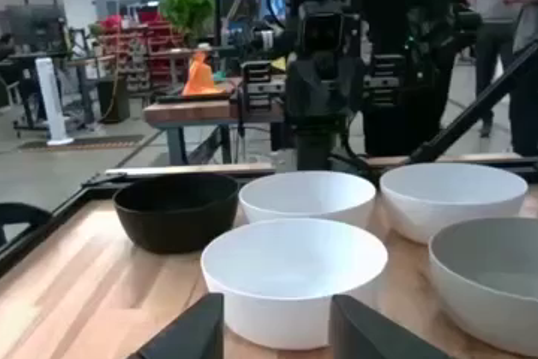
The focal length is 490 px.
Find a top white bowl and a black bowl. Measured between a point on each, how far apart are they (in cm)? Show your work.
Top white bowl: pixel (462, 186), depth ≈ 61.0 cm
Black bowl: pixel (163, 198), depth ≈ 70.4 cm
Difference in the image plane ≈ 39.3 cm
Depth difference = 70.4 - 61.0 = 9.4 cm
Total distance = √(difference in the image plane² + depth difference²) = √(39.3² + 9.4²) = 40.4 cm
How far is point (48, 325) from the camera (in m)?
0.452
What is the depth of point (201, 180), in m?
0.694
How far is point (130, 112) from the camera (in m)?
6.049
